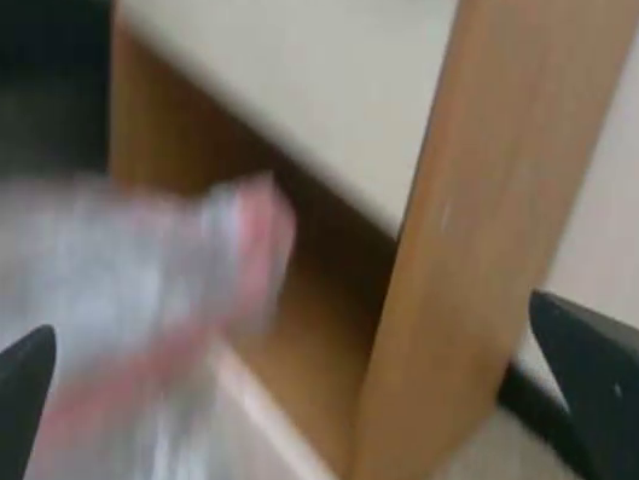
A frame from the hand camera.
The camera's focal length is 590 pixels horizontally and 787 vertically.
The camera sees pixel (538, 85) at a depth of 45.7 centimeters.
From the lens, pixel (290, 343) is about 62.8 centimeters away.
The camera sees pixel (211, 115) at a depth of 73.8 centimeters.
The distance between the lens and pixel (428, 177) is 39.0 centimeters.
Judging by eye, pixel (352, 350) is 64.1 centimeters from the camera.
